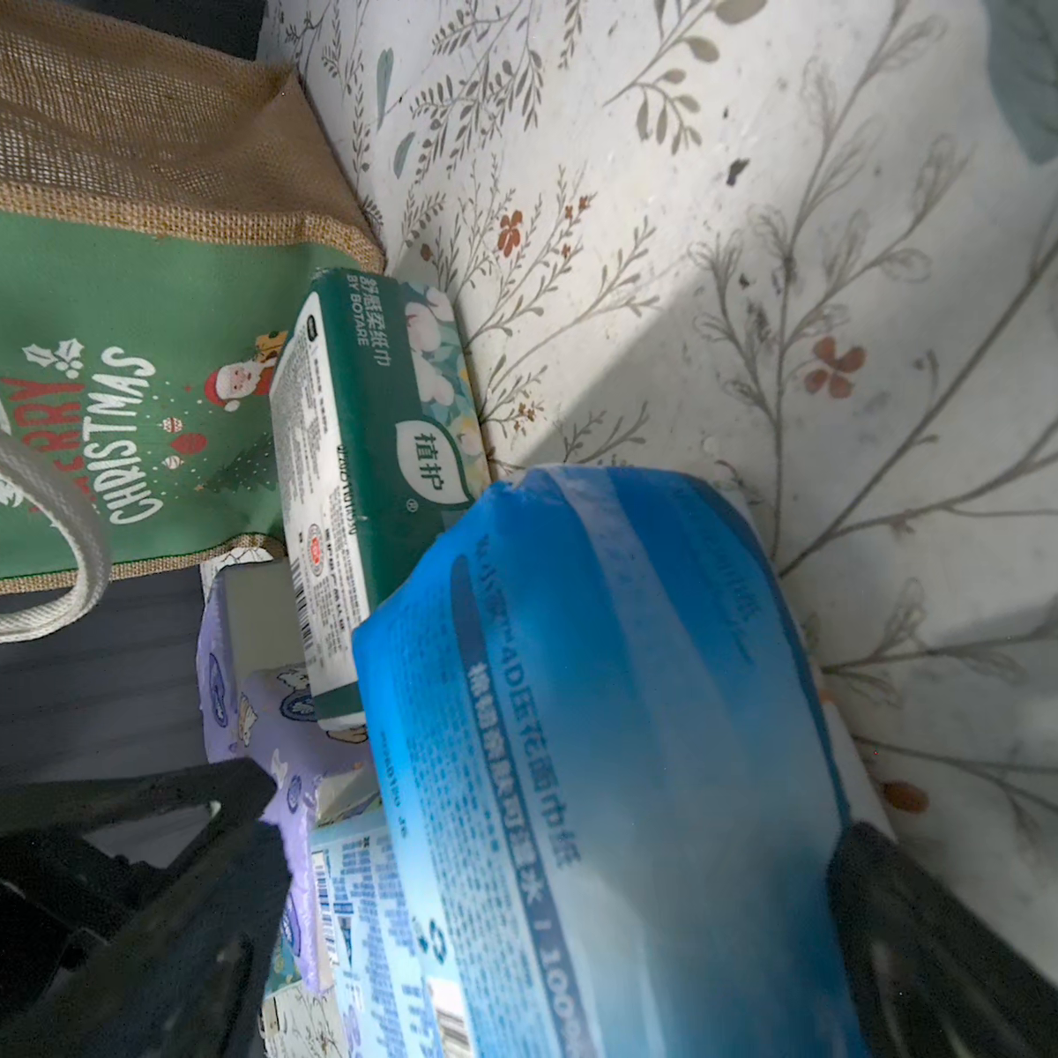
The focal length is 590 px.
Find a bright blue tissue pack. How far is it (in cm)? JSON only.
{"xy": [616, 809], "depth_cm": 8.4}
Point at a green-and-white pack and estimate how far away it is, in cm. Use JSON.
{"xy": [375, 420], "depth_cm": 19.2}
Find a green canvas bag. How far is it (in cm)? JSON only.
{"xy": [52, 207], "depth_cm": 21.5}
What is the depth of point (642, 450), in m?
0.164
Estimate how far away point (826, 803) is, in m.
0.093
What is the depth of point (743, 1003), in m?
0.079
